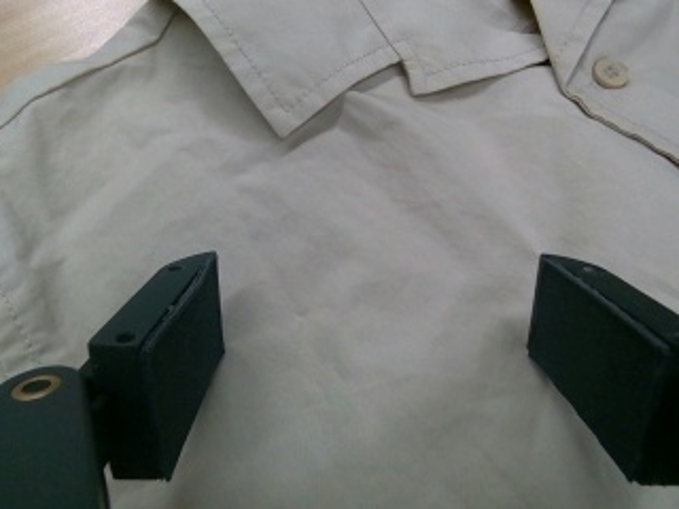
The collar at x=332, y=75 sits 0.125m from the camera.
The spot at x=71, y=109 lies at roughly 0.129m from the camera.
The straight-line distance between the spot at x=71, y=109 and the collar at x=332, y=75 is 0.075m.
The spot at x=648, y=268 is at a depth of 0.102m.
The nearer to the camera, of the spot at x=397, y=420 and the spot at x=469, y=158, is the spot at x=397, y=420.
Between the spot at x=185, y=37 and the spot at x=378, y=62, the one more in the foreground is the spot at x=378, y=62.
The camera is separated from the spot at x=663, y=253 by 0.103m.
